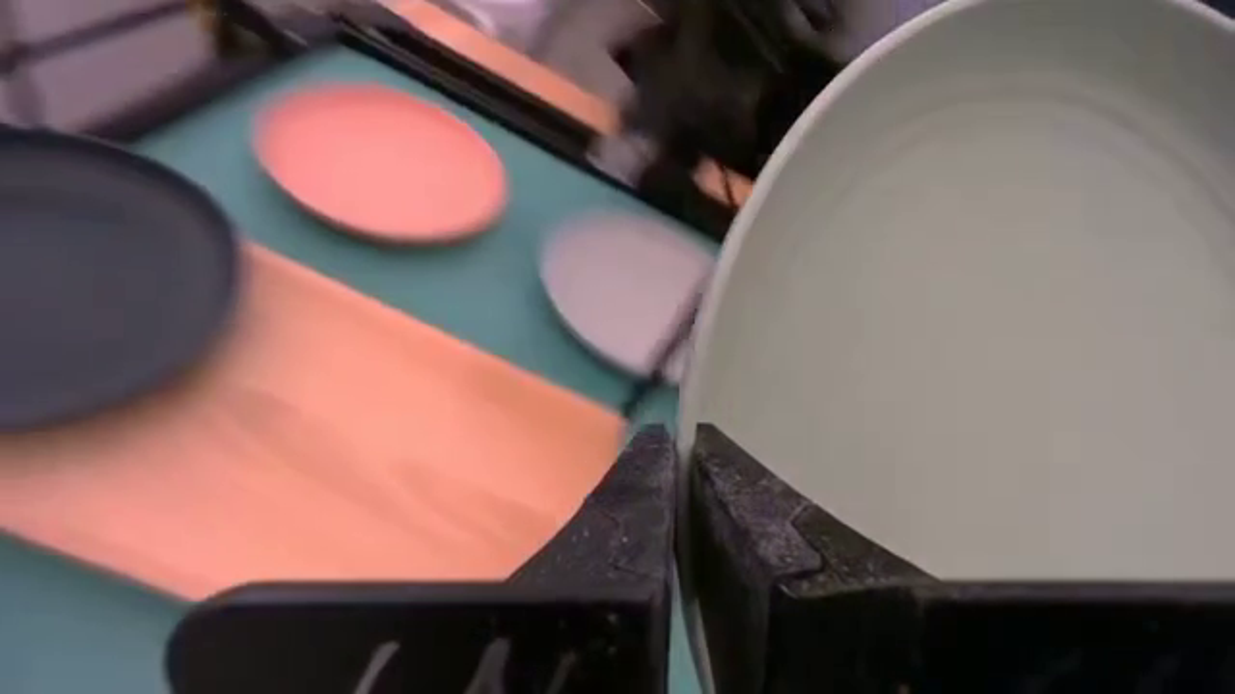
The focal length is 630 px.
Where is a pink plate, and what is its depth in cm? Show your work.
Location: (367, 153)
Edge pixels: (263, 113), (499, 214)
Size in pixels = sqrt((499 - 263)**2 + (214 - 113)**2) = 257 px
Actual size ~ 19.5 cm
Distance from the camera = focal length * actual size / size in pixels = 630 * 19.5 / 257 = 47.8 cm
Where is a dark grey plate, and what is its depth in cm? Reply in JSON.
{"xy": [118, 238], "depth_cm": 34.1}
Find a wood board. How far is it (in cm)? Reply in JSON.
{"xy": [357, 453], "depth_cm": 32.9}
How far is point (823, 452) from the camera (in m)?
0.127
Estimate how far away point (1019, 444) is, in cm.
14.0
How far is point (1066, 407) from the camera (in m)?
0.143
